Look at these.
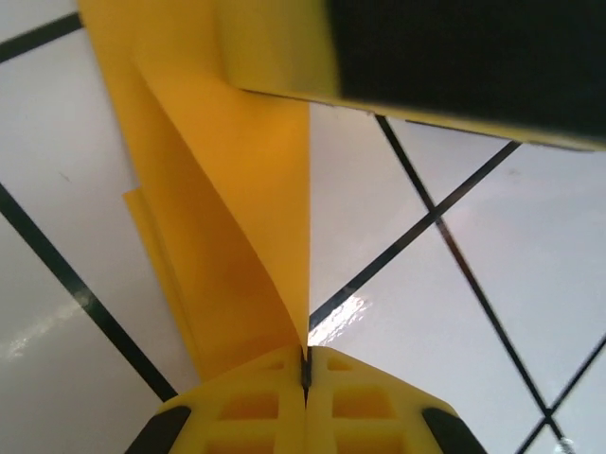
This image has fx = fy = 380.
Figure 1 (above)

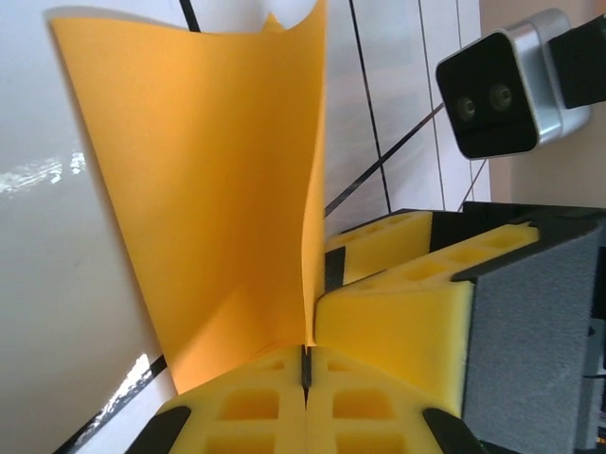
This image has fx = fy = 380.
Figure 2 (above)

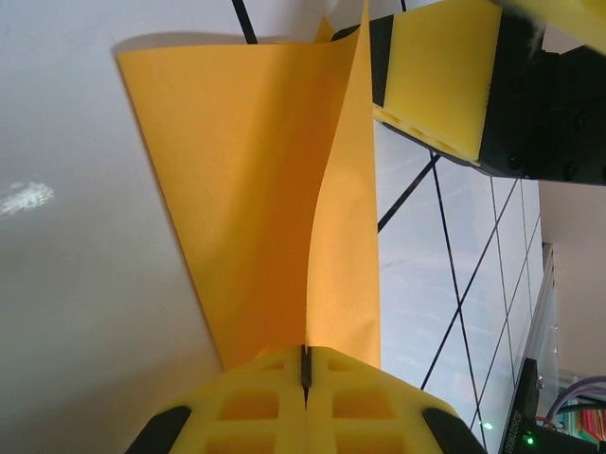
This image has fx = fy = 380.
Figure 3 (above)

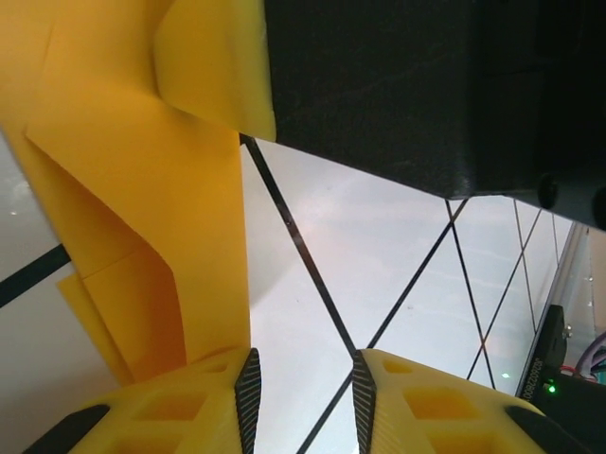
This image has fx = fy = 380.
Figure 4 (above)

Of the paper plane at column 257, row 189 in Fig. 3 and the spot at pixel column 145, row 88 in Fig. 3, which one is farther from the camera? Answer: the paper plane at column 257, row 189 in Fig. 3
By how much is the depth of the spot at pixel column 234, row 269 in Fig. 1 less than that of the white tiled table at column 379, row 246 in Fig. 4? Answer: 5.7 centimetres
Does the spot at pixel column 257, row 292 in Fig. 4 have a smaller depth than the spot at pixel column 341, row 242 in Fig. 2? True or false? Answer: true
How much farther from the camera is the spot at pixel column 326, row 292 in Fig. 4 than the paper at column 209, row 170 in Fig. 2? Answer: 2.7 centimetres
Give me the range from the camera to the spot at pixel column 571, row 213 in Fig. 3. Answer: about 52.2 centimetres
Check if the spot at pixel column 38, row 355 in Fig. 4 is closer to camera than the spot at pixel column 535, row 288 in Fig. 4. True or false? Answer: true
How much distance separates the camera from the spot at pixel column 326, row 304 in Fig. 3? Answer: about 11.2 centimetres
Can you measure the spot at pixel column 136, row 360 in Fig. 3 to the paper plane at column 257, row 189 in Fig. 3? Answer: about 4.9 centimetres
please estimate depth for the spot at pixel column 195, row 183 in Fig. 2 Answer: about 10.3 centimetres
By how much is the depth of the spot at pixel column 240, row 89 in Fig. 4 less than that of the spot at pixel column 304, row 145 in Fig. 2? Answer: 5.6 centimetres
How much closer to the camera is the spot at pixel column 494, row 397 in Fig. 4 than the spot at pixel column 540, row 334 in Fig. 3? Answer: 41.7 centimetres
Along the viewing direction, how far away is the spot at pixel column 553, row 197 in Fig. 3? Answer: about 52.2 centimetres
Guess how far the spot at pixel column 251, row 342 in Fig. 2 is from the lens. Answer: about 12.2 centimetres
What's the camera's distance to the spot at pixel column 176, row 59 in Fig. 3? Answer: about 8.1 centimetres
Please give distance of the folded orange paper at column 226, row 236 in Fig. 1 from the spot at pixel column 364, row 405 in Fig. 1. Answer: about 5.2 centimetres
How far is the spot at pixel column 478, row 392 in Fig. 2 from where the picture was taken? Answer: about 8.3 centimetres
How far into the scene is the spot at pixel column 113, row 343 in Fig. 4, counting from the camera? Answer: about 8.4 centimetres
